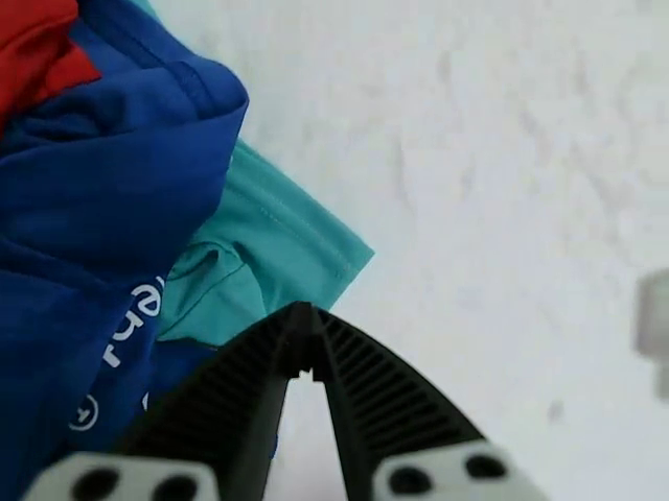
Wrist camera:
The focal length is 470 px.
Any idea how far the teal shirt near (272,261) is from point (377,439), in millimetres? Reply in plain English.
Answer:
Estimated: 114 mm.
Give me the depth of the blue shirt near (84,209). [millimetres] Reply in plain English.
Answer:
The blue shirt near (84,209) sits about 140 mm away.
At what distance from the camera does the teal shirt near (272,261) appear, in millimetres? Reply in plain English.
Answer:
About 189 mm.
